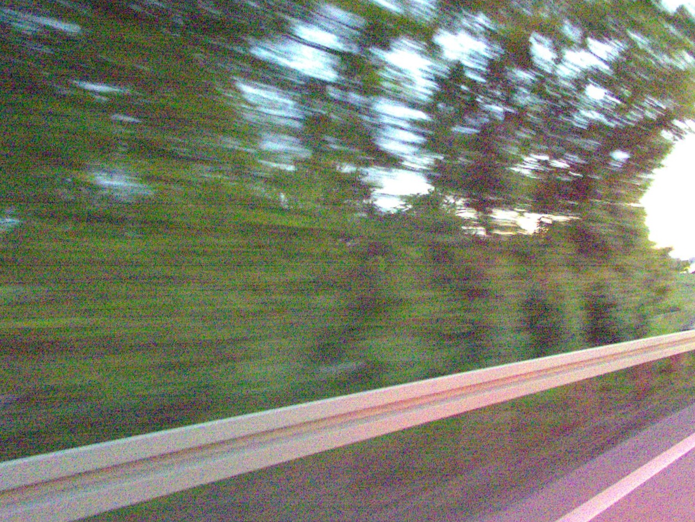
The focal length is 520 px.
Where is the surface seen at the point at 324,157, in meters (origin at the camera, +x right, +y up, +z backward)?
(-0.28, 1.18, -6.18)

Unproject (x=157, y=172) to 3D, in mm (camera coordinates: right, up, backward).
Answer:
(-1733, 770, -4687)

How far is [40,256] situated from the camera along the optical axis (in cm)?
393

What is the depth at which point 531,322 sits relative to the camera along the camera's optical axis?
968 cm

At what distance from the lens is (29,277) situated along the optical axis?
4.12 metres

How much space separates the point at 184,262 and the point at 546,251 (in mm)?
7351

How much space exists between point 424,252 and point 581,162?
7901 mm

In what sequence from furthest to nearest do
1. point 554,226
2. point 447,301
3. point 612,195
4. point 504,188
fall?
point 612,195 > point 554,226 > point 504,188 > point 447,301

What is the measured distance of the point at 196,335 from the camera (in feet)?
15.8

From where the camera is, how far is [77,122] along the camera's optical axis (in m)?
4.09

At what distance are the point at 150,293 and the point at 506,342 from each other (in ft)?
20.1

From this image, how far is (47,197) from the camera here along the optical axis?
4.18 m

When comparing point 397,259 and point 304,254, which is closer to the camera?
point 304,254

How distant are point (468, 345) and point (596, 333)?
592cm

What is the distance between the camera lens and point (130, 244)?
434cm

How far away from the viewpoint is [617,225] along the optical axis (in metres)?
12.1

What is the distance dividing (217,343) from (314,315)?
59.9 inches

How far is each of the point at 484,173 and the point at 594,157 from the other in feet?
22.0

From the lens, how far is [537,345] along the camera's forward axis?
9.72m

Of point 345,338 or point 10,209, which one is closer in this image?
point 10,209

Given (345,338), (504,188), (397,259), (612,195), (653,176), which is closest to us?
(345,338)

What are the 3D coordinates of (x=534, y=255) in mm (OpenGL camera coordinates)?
(3501, 96, -9925)

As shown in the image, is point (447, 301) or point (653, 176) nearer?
point (447, 301)
